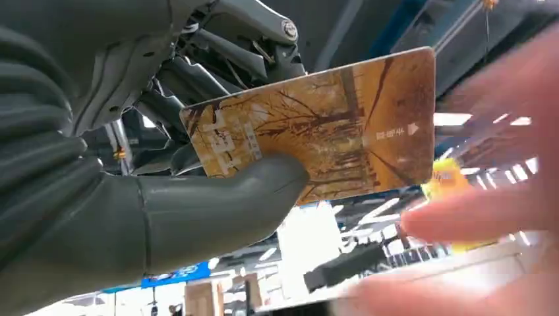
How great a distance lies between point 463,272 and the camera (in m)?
0.319

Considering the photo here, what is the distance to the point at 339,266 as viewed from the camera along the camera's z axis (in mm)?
520
